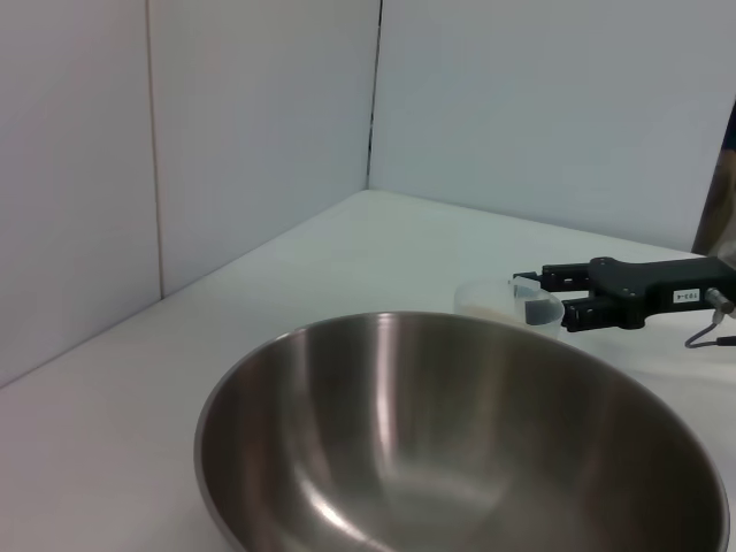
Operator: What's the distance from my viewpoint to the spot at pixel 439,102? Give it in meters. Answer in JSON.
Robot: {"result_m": 0.848}
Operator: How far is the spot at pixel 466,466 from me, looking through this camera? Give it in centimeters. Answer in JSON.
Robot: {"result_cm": 40.8}
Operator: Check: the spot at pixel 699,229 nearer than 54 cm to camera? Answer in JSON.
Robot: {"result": false}
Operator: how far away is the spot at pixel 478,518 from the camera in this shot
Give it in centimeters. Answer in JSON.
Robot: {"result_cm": 38.0}
